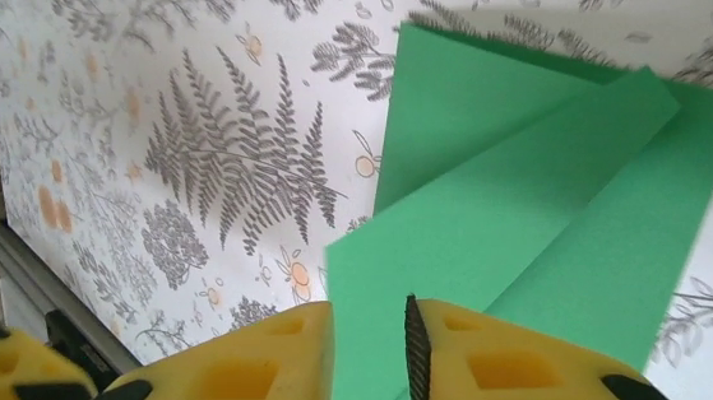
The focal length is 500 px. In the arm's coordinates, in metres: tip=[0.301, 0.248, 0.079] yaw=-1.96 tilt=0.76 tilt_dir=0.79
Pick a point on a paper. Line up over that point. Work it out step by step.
Paper: at (555, 133)
Spot straight below the gripper: (491, 245)
Gap right in the picture ≈ 0.014 m
Gap up in the picture ≈ 0.031 m
Picture right, in the arm's axes = (cos(yaw), sin(yaw)) = (cos(-1.96), sin(-1.96)) = (-0.379, -0.925)
Picture up, in the arm's axes = (-sin(yaw), cos(yaw)) = (0.925, -0.379)
Move = gap right * picture right + gap up * picture up = 0.014 * (-0.379, -0.925) + 0.031 * (0.925, -0.379) = (0.023, -0.025) m
Target = tip + move = (0.301, 0.248) + (0.023, -0.025) = (0.324, 0.223) m
Distance to move = sqrt(0.023^2 + (-0.025)^2) = 0.034 m
Already lined up (within 0.02 m)? 0.034 >= 0.02, so no
